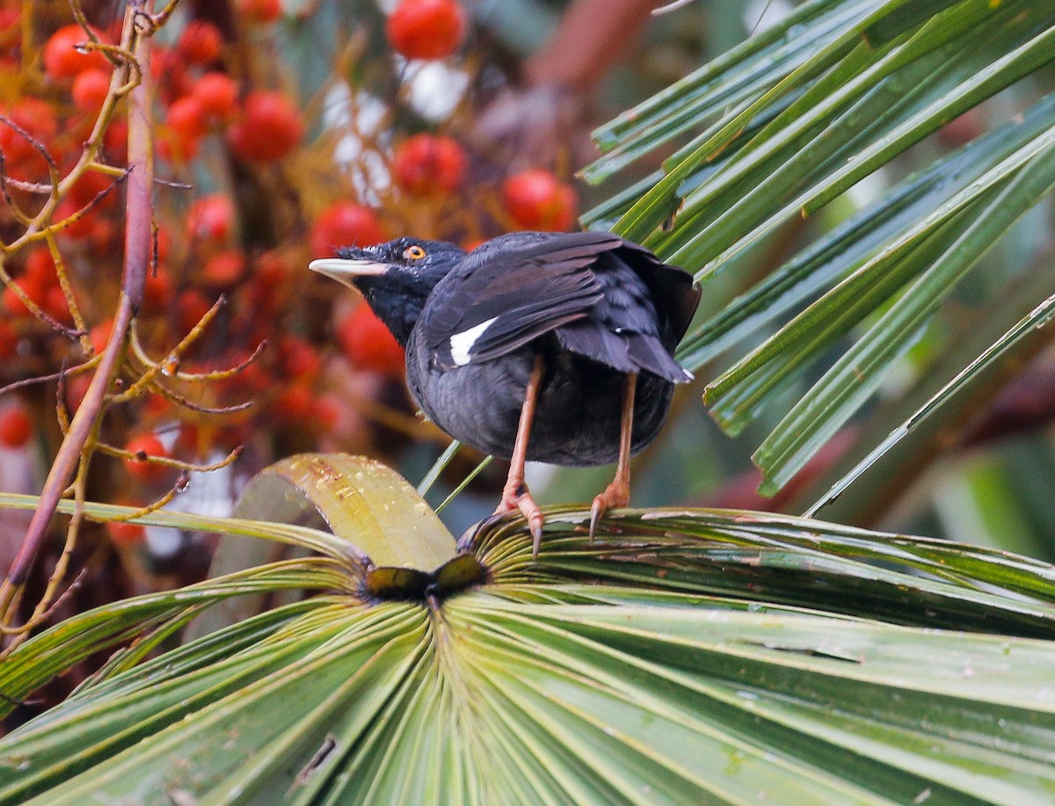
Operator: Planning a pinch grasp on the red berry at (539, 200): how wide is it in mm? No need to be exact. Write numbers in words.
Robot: thirty-four millimetres
